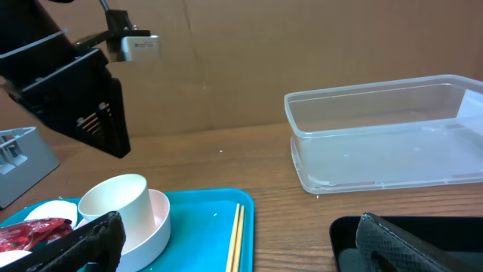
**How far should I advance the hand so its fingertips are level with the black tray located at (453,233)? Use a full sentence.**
Along where the gripper points, the separation between its tips and the black tray located at (453,233) is 11.3 cm.

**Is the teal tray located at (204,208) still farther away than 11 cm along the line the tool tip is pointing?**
yes

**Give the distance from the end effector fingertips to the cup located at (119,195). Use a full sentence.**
The distance from the fingertips to the cup located at (119,195) is 25.4 cm.

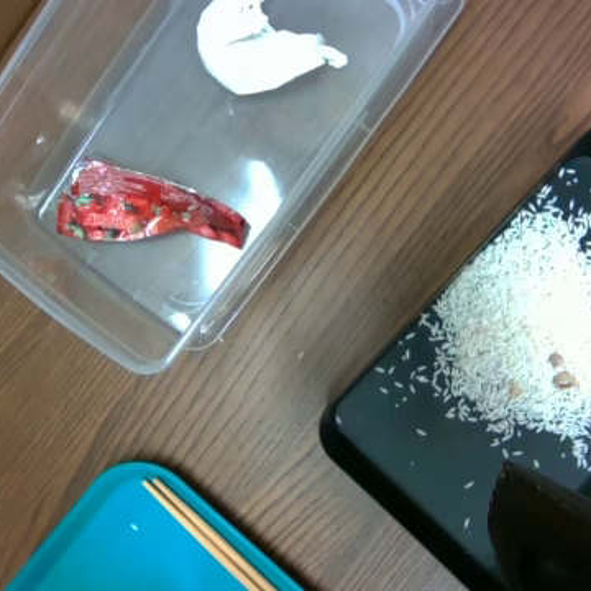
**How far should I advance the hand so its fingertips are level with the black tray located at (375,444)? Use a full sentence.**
Along where the gripper points, the separation between its tips and the black tray located at (375,444) is 22.0 cm.

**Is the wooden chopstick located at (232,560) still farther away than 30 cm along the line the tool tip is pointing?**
no

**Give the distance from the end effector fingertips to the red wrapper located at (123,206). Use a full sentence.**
The distance from the fingertips to the red wrapper located at (123,206) is 30.7 cm.

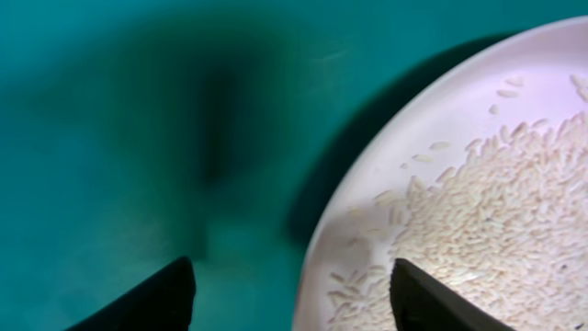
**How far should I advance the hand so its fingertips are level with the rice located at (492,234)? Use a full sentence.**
Along where the gripper points, the separation between its tips and the rice located at (492,234) is 1.7 cm.

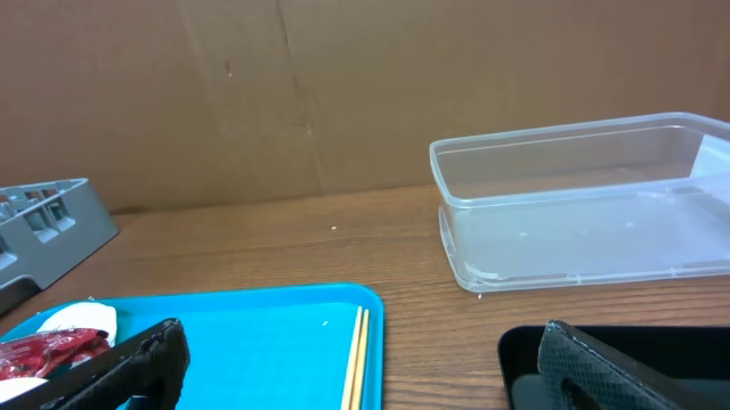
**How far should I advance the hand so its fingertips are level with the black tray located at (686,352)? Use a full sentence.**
Along where the gripper points, the separation between its tips and the black tray located at (686,352) is 11.4 cm.

